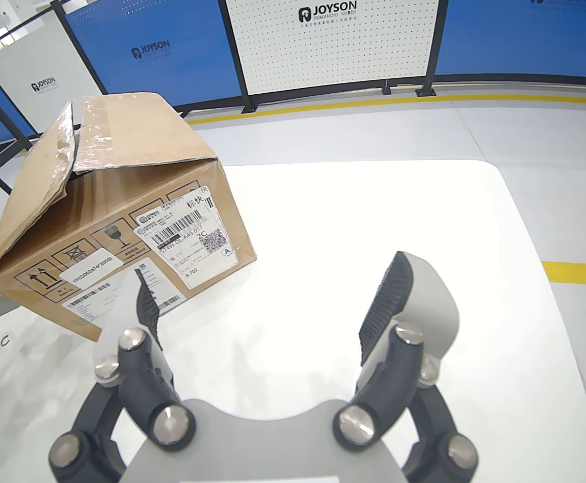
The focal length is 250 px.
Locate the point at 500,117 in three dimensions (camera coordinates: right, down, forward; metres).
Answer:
(1.338, -0.796, 1.586)

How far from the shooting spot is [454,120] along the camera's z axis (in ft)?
5.380

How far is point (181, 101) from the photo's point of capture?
2365mm

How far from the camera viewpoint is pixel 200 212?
0.840ft

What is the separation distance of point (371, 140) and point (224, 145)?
109.1 cm

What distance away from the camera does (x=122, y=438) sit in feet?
0.753

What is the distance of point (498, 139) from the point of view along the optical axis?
1.462m

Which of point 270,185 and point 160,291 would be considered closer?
point 160,291

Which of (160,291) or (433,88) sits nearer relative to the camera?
(160,291)

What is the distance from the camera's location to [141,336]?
78 mm

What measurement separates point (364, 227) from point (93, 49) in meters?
3.030

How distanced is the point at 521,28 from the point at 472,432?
249.4 centimetres

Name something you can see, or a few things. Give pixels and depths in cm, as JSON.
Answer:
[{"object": "white barcode sticker", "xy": [195, 240], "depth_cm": 27.5}]

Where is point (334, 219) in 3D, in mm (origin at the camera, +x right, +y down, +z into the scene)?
(61, -30, 379)

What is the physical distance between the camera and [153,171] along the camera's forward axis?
0.233 meters

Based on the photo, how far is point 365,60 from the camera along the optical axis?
191.1cm

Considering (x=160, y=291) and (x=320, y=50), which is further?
(x=320, y=50)

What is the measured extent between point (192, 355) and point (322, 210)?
0.871 ft
